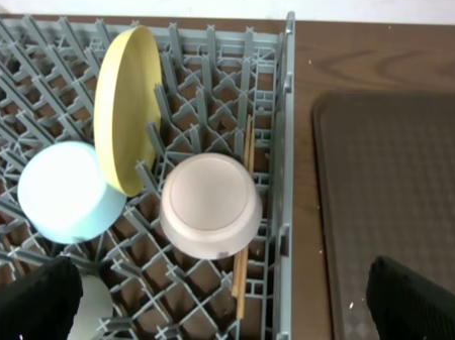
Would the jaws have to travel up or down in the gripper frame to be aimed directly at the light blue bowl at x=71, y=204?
down
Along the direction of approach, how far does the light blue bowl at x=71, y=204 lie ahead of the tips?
about 0.22 m
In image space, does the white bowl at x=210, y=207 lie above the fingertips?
yes
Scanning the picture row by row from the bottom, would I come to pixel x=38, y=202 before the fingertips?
no
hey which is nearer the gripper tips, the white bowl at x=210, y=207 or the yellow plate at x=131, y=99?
the white bowl
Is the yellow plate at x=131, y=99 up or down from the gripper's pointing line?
down
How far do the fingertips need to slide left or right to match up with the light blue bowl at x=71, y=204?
left: 0.16 m
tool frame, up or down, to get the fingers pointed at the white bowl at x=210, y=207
down
